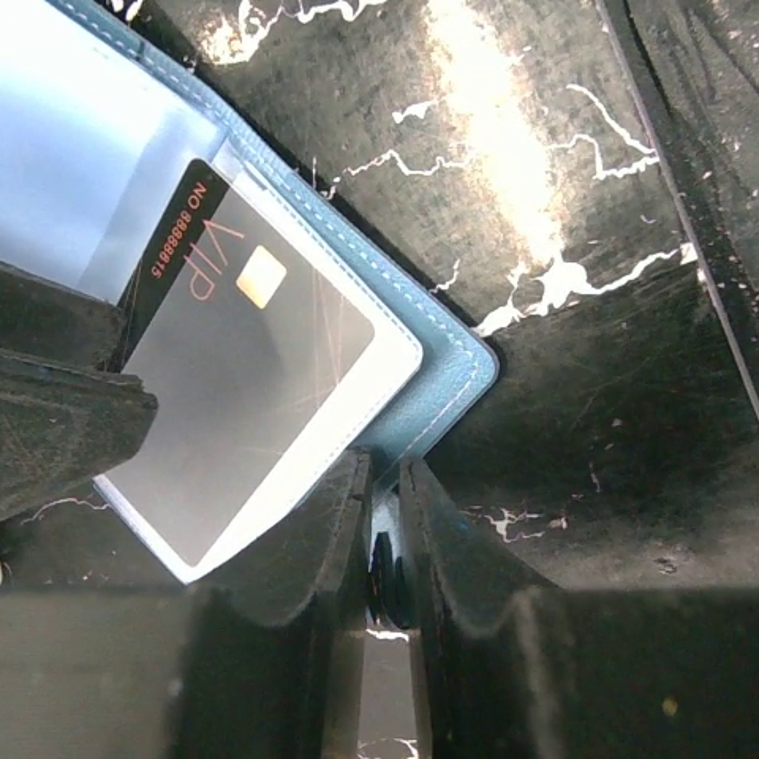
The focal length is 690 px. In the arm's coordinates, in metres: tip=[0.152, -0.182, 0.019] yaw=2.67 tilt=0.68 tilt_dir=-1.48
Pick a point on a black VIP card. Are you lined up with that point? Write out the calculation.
Black VIP card: pixel (245, 343)
Spot straight below the gripper: (390, 460)
Gap right in the picture ≈ -0.029 m
Gap up in the picture ≈ 0.027 m
Picture right, in the arm's axes = (cos(yaw), sin(yaw)) = (cos(2.67), sin(2.67)) = (-0.891, 0.454)
Picture up, in the arm's axes = (-sin(yaw), cos(yaw)) = (-0.454, -0.891)
Move = gap right × picture right + gap up × picture up = -0.029 × (-0.891, 0.454) + 0.027 × (-0.454, -0.891) = (0.014, -0.037) m
Goal = tip + move = (0.152, -0.182) + (0.014, -0.037) = (0.166, -0.219) m
Distance to move = √(0.014² + (-0.037)²) = 0.040 m
Lined up (within 0.02 m)? 0.040 ≥ 0.02, so no
